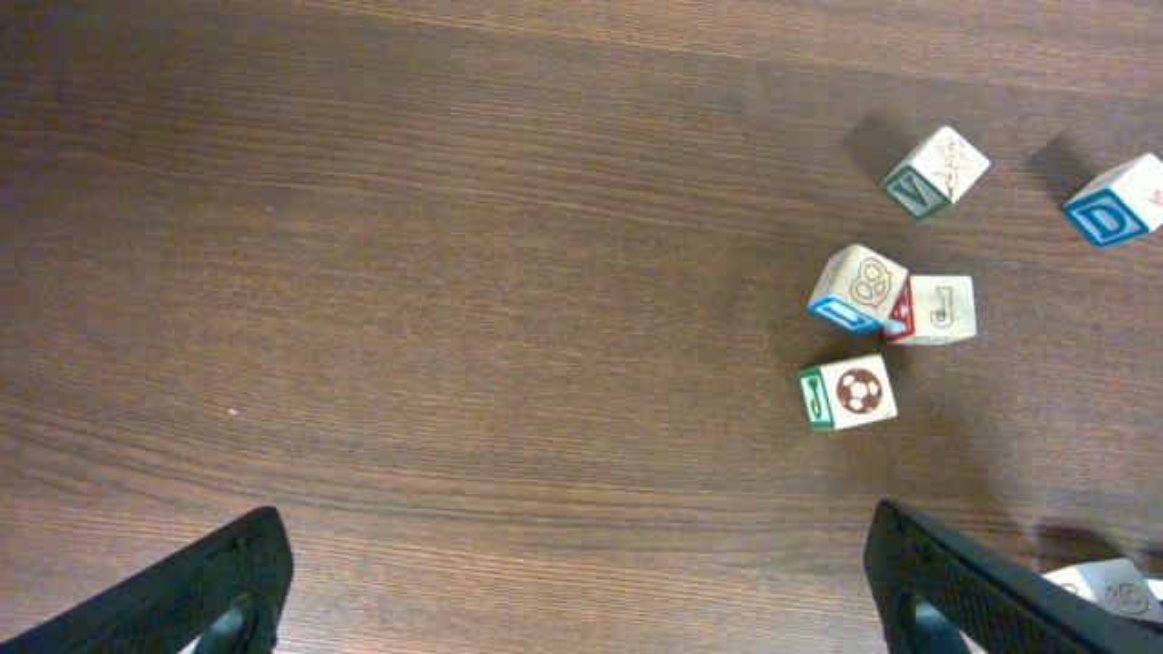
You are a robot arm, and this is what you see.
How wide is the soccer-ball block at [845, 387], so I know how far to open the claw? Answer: 39 millimeters
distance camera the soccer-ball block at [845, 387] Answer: 274 millimeters
